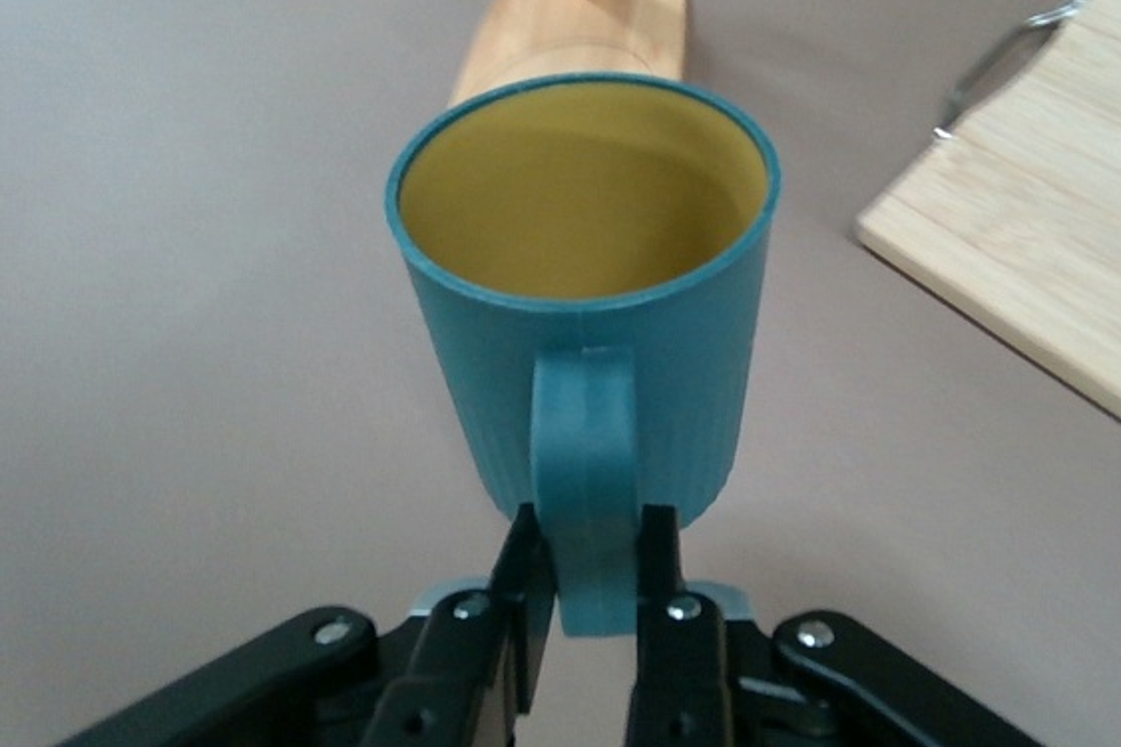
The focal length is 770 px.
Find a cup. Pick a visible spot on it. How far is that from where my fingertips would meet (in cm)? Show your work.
Where the fingertips would meet: at (595, 581), depth ~ 16.4 cm
Cup: at (582, 216), depth ~ 20.7 cm
Ahead = object depth - fingertip depth = 20.7 - 16.4 = 4.3 cm
Right of the fingertips ~ -0.6 cm
Down from the fingertips ~ -8.2 cm
Total distance = sqrt(ahead**2 + right**2 + down**2) = sqrt(4.3**2 + (-0.6)**2 + (-8.2)**2) = 9.3 cm
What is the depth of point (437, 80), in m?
0.487
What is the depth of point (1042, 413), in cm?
30.2
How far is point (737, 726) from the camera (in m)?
0.107
